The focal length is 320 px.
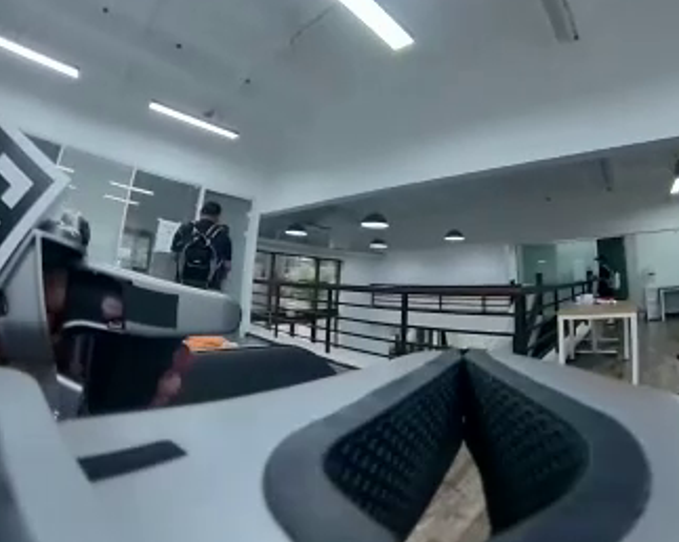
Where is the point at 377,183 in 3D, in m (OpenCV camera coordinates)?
(0.446, -1.099, 3.955)

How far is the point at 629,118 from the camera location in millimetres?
1653

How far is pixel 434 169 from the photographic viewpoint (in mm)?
3285

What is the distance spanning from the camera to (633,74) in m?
1.55

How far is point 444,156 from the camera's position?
10.420 feet

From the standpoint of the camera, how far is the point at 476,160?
286.6cm

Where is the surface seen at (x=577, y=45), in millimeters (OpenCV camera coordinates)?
(2151, -2145, 1909)

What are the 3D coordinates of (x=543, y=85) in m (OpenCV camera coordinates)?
(1.878, -1.776, 2.235)

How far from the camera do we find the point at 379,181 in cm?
392.6

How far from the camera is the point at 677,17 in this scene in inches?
42.95

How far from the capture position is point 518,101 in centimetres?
246.4

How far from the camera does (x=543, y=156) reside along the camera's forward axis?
2.31m
